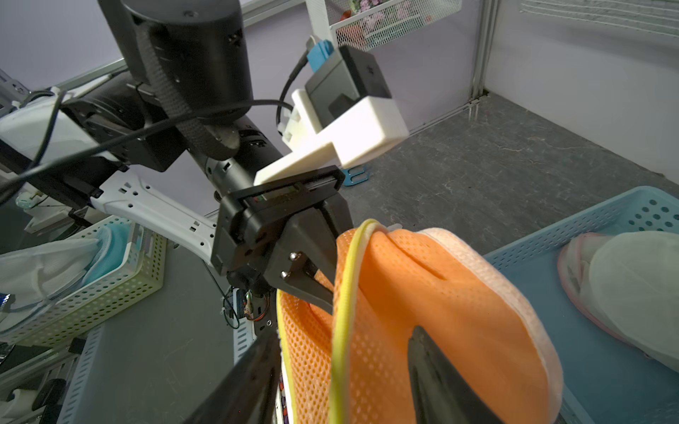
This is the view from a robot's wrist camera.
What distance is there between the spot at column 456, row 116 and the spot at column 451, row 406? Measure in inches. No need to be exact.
roughly 30 in
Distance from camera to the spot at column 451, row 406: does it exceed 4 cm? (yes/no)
yes
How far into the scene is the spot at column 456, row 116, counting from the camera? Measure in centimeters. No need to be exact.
roughly 69 cm
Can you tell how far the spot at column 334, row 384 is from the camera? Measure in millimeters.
roughly 84 mm
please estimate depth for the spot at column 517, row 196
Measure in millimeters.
roughly 492 mm
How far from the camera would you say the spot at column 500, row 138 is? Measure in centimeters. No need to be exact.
roughly 60 cm
